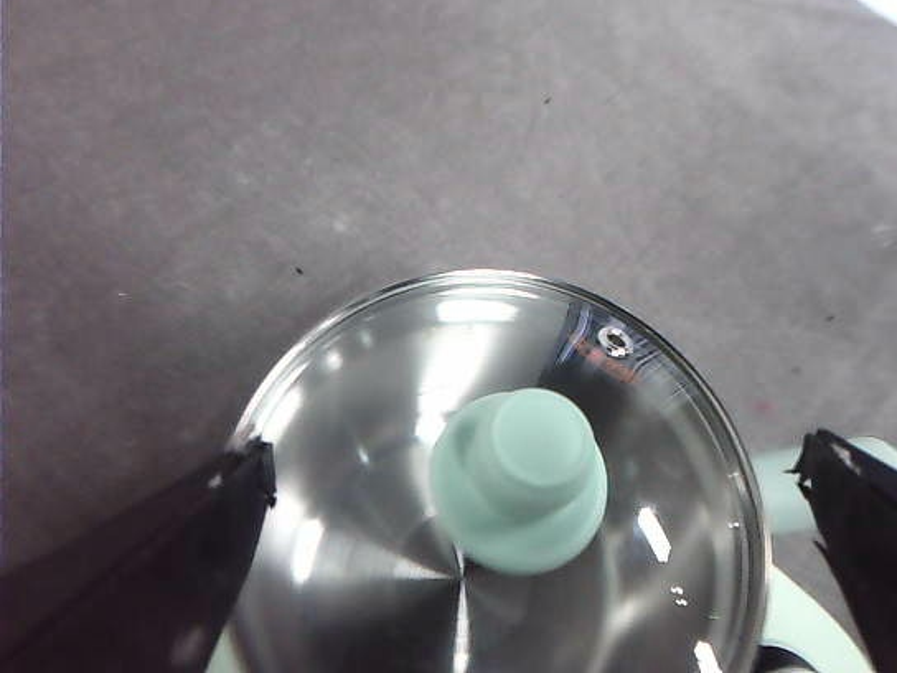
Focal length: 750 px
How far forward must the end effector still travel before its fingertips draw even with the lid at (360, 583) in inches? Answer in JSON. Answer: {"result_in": 2.5}
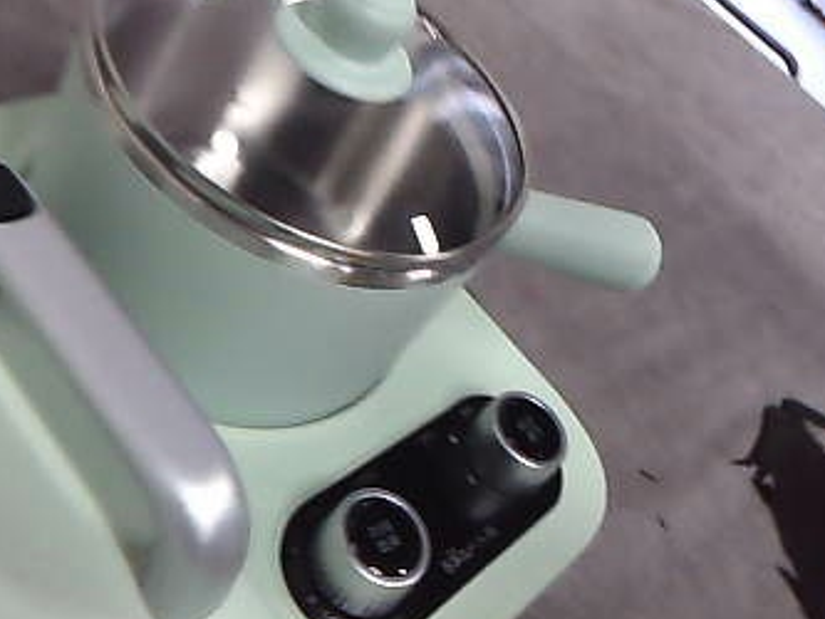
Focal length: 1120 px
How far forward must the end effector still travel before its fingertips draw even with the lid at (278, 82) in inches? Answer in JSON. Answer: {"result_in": 9.3}
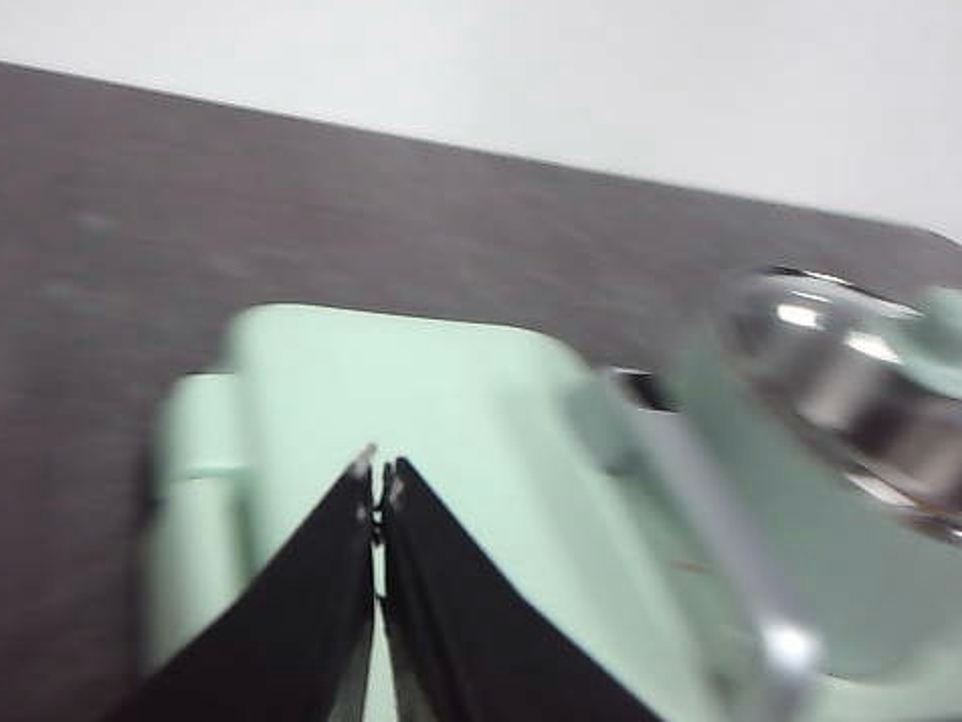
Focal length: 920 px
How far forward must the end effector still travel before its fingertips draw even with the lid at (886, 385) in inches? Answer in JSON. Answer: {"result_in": 8.5}
